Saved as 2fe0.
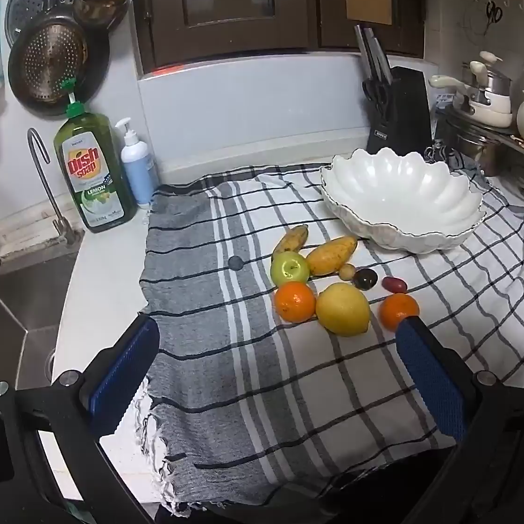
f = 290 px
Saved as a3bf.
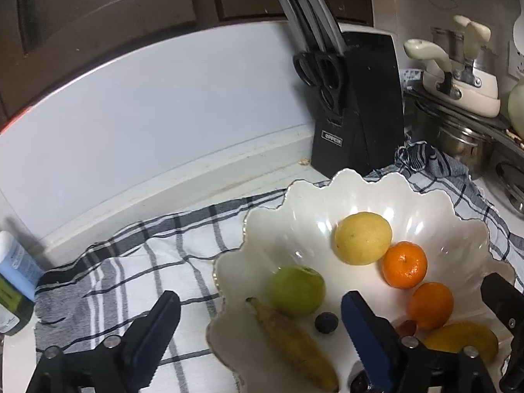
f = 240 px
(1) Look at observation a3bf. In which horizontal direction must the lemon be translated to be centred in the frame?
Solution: left
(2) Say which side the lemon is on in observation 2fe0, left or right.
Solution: right
